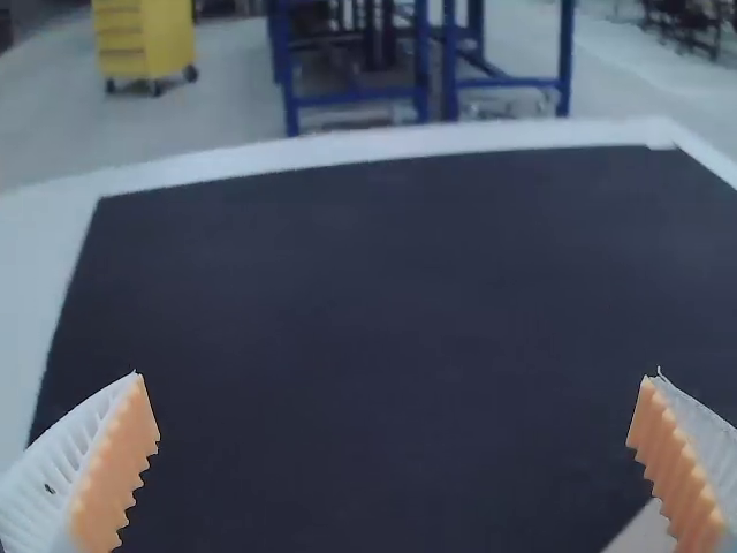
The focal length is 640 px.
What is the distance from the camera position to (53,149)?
130.46 inches

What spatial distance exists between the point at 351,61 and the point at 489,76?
1.254m

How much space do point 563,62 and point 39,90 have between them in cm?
446.2

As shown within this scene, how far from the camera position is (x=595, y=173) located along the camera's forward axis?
3.060 feet

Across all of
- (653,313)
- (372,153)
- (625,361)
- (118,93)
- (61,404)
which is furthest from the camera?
(118,93)

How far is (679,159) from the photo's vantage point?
3.313 feet

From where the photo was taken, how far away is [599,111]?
3.735 metres

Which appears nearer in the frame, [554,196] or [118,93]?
[554,196]

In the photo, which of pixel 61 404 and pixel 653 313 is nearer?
pixel 61 404

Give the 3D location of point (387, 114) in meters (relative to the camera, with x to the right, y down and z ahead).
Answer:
(-0.052, -0.946, 3.371)

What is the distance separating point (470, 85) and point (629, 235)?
2612 millimetres

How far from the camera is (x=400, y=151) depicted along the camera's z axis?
994mm

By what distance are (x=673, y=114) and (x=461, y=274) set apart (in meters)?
3.839

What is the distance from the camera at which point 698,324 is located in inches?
24.15

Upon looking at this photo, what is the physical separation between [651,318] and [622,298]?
4.3cm

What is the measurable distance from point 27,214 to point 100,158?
2.584 meters

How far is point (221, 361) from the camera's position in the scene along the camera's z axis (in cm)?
56.7

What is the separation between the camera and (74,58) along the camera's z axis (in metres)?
5.648

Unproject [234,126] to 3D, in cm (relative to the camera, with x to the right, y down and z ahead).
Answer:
(-92.7, -92.1, 342.1)

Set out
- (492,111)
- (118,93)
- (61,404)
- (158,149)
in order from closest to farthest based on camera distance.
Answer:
(61,404), (158,149), (492,111), (118,93)

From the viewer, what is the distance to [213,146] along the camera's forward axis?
10.360ft

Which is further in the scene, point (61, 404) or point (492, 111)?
point (492, 111)

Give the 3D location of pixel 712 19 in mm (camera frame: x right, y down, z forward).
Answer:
(3661, -3123, 5845)
